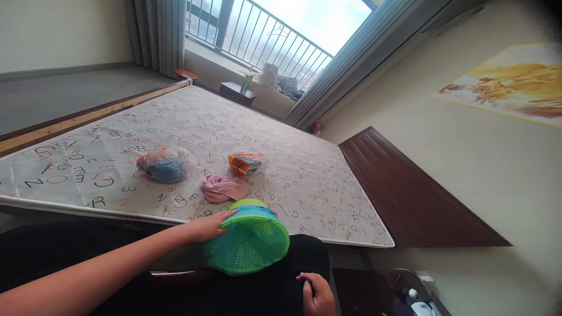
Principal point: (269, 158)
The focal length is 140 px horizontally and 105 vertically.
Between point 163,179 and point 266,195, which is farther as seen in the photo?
point 266,195

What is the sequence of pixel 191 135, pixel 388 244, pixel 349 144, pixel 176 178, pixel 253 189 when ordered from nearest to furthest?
pixel 176 178, pixel 253 189, pixel 191 135, pixel 388 244, pixel 349 144

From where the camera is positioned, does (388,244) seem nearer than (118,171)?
No

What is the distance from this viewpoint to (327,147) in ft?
5.852

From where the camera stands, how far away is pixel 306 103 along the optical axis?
2.143 m

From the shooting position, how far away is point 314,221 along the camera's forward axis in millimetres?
825

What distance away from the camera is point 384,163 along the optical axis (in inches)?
53.01

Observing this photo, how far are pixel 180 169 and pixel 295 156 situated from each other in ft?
3.072

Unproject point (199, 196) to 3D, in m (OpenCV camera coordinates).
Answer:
(-0.330, 0.237, 0.641)

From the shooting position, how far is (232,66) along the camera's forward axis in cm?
202.1

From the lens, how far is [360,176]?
1491mm

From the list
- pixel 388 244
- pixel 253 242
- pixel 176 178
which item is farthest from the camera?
pixel 388 244

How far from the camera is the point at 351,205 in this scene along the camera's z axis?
1.126m

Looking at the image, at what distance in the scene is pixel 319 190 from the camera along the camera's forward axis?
107.5cm

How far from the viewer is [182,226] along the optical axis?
35.0 centimetres

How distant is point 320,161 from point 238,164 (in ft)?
3.194

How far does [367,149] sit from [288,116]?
4.474ft

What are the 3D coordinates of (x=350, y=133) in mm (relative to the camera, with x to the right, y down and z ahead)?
(1245, -509, 2113)

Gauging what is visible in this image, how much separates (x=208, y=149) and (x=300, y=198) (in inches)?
29.35

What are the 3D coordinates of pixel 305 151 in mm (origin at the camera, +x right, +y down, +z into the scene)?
(371, -102, 1436)

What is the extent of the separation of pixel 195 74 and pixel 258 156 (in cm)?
179.9

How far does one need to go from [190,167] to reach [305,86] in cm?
269.9

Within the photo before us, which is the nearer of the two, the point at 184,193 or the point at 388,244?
the point at 184,193
